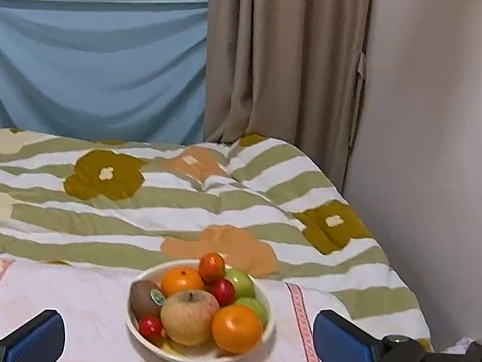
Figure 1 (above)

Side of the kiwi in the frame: left.
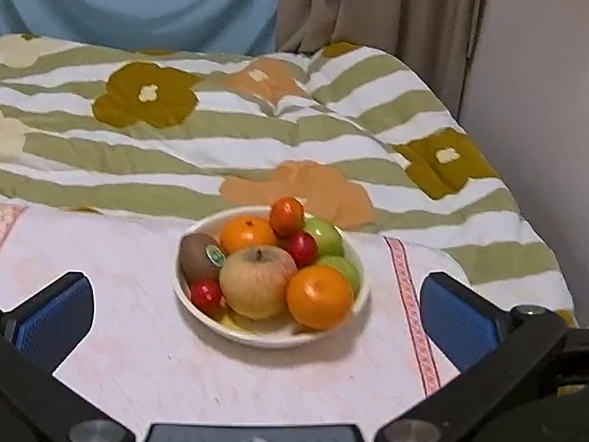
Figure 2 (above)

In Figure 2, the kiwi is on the left.
